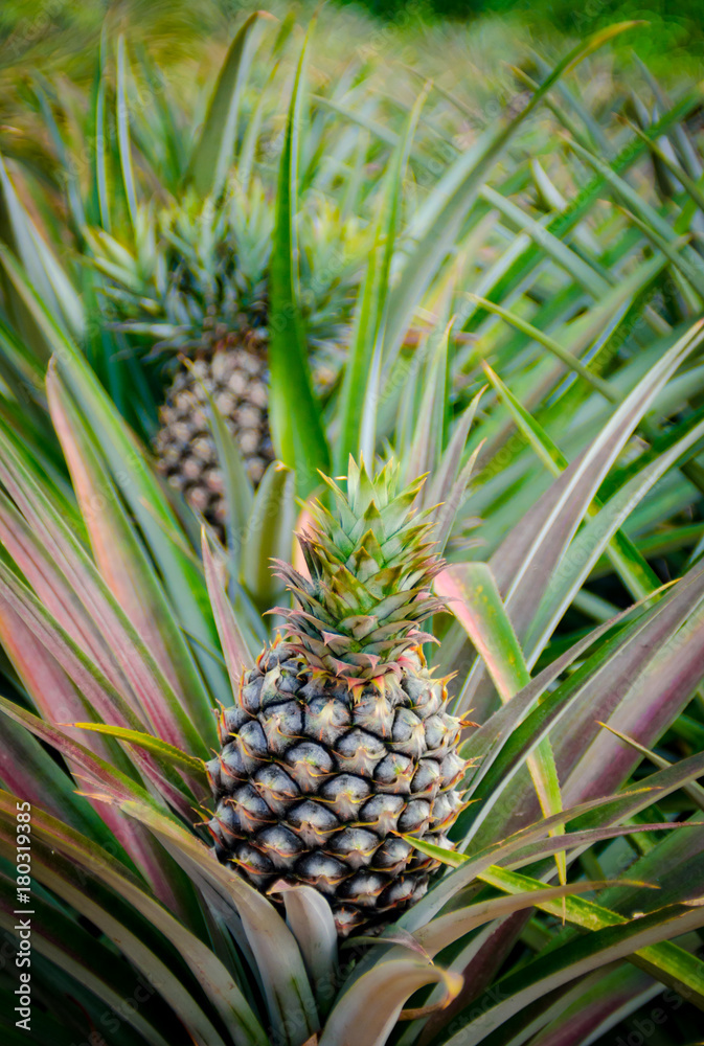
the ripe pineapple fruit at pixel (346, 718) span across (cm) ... 11.6
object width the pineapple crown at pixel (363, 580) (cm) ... 8.6
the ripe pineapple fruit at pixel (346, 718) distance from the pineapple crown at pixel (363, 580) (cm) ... 6.9
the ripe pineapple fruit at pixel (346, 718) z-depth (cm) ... 40.8
